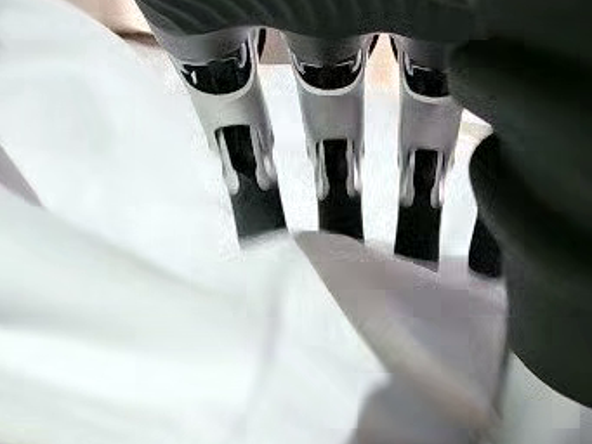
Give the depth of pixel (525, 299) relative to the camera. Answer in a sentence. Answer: The estimated depth of pixel (525, 299) from the camera is 6.6 cm.
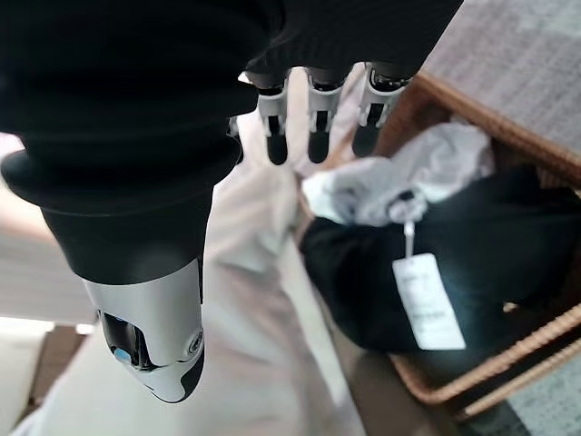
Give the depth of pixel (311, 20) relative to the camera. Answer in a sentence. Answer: The estimated depth of pixel (311, 20) from the camera is 7.7 cm.
